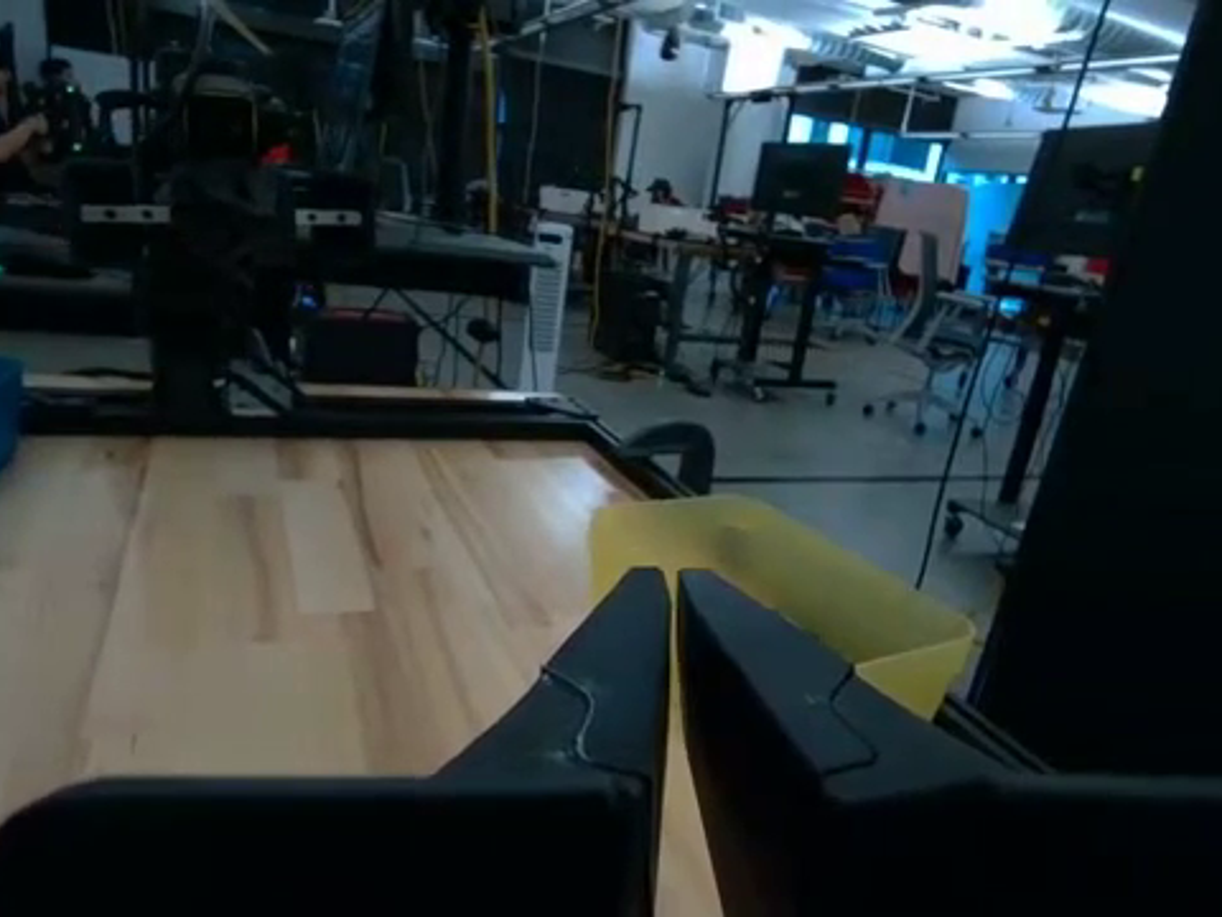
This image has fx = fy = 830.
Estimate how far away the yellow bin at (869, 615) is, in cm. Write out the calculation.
Actual size ≈ 20.9 cm
Edge pixels: (593, 520), (965, 654)
Size in pixels = √((965 - 593)² + (654 - 520)²) = 395 px
Depth = focal length × actual size / size in pixels = 830 × 20.9 / 395 = 43.9 cm
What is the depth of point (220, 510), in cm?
56.3
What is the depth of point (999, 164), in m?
5.611
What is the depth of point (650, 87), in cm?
558.6
